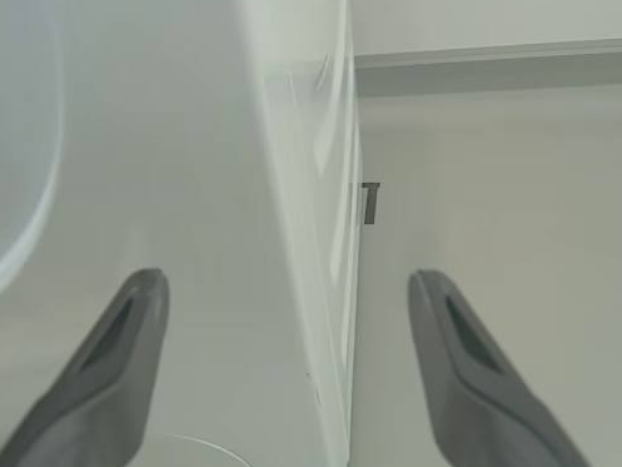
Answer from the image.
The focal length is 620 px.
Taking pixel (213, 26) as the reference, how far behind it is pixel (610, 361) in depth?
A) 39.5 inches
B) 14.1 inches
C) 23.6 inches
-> B
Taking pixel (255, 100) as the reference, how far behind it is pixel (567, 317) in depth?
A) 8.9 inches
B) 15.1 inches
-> B
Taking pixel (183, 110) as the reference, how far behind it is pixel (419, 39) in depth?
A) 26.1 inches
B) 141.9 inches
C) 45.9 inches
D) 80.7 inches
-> A
